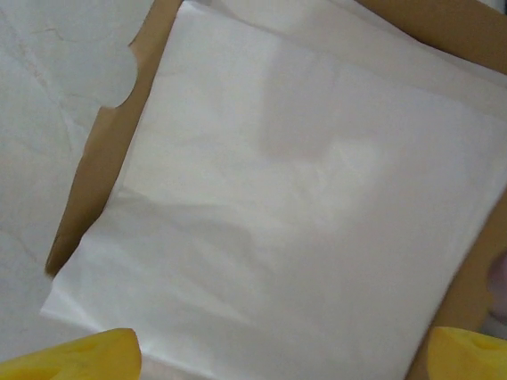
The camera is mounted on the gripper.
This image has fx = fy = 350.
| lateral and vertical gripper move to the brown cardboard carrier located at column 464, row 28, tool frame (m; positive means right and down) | (0.101, -0.081) |
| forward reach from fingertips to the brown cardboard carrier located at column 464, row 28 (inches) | 5.8 |
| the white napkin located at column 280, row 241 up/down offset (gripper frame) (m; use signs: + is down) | 0.029 |
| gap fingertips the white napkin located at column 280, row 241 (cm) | 11.0 |
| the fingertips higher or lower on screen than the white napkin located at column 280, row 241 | lower |
